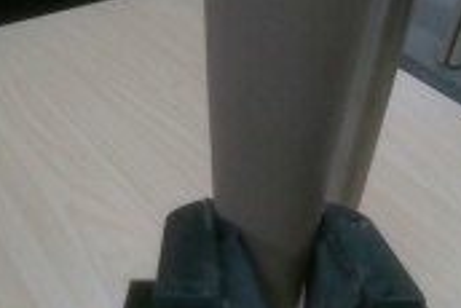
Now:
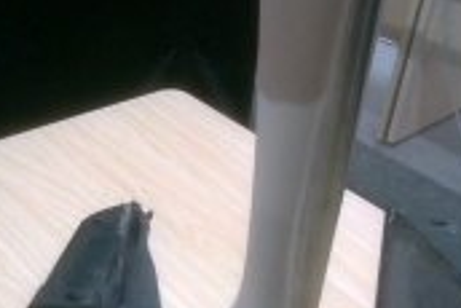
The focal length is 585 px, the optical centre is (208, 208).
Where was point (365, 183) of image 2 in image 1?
hidden
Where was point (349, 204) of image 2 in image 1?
[416, 91]
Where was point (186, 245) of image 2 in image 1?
hidden
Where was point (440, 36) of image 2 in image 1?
out of view
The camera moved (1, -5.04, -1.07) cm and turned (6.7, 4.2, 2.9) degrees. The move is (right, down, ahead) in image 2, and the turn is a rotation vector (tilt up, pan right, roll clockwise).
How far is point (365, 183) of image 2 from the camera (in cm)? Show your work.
In image 1: hidden, so can't triangulate
Estimated depth: about 188.0 cm
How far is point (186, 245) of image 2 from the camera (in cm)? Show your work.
In image 1: hidden, so can't triangulate
Estimated depth: about 52.6 cm
